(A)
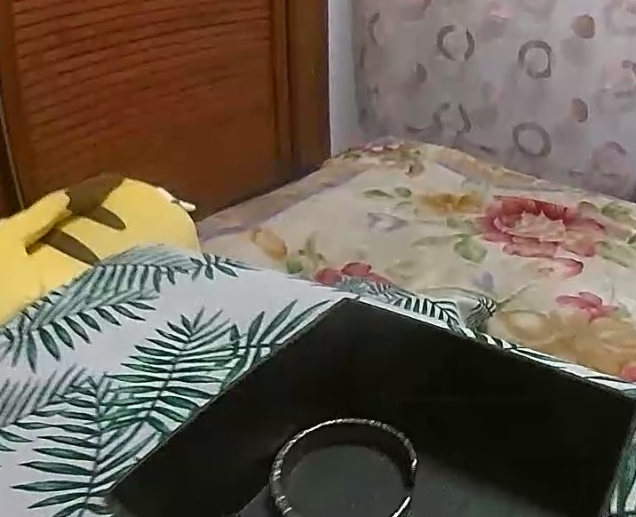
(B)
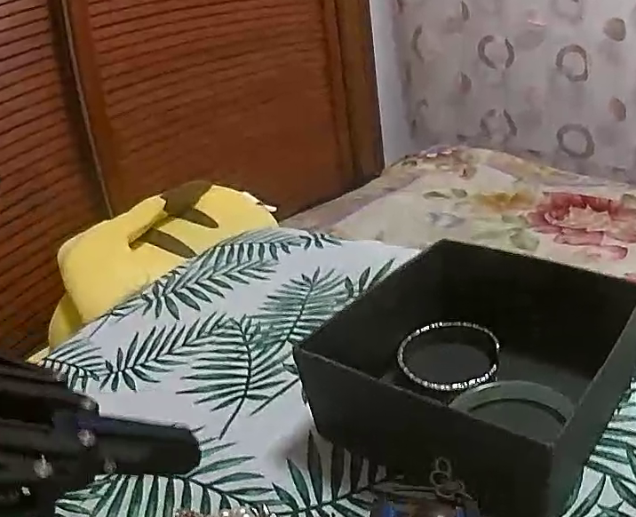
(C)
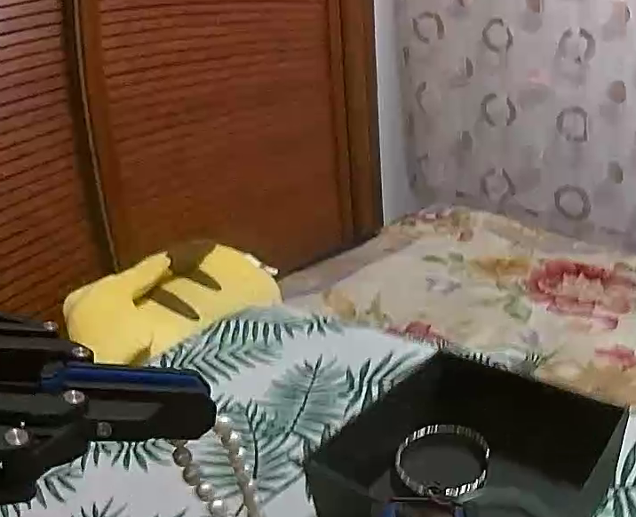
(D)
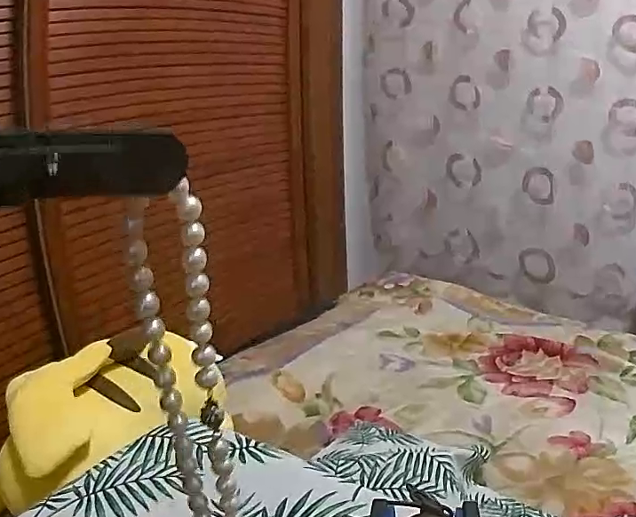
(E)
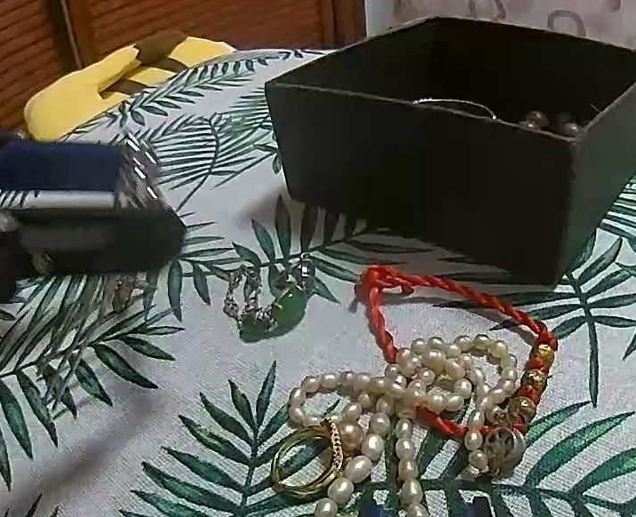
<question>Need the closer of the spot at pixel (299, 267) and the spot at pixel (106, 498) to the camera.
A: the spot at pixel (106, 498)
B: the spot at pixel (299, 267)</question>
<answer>A</answer>
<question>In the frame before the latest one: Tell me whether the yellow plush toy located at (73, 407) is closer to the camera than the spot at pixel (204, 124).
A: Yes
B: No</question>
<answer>A</answer>
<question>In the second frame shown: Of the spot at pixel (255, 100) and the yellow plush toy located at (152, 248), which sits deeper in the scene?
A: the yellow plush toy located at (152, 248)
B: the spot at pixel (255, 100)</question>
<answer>B</answer>
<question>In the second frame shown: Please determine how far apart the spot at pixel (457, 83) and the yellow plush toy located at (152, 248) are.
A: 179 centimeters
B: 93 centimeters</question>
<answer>A</answer>
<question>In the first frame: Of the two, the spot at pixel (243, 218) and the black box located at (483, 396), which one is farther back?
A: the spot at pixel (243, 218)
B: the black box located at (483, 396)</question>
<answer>A</answer>
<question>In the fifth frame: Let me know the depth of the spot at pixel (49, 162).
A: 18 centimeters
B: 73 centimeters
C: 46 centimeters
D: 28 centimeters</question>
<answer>A</answer>
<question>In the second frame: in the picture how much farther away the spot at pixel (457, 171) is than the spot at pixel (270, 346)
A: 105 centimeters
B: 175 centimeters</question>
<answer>A</answer>
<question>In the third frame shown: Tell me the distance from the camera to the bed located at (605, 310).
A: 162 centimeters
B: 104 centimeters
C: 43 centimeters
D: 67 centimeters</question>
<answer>B</answer>
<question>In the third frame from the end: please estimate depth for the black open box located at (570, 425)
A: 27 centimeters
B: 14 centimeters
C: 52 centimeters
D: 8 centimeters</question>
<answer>A</answer>
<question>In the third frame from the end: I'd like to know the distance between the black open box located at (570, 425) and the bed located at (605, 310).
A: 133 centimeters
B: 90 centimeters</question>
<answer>B</answer>
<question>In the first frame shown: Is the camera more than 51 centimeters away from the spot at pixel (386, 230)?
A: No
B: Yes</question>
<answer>B</answer>
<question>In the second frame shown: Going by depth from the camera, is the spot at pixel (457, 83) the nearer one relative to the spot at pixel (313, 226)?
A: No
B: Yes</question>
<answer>A</answer>
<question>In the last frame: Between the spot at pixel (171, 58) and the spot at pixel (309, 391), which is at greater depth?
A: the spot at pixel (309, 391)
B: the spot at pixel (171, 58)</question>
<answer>B</answer>
